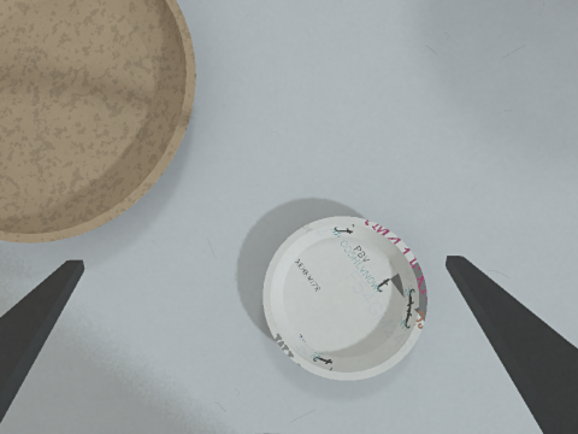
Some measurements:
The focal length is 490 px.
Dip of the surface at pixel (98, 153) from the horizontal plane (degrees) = 0
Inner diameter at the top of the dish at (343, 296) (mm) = 65
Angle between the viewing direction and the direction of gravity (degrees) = 8
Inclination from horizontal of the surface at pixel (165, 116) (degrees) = 24
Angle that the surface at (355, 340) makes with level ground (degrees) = 0
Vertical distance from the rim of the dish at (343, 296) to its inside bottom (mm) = 8
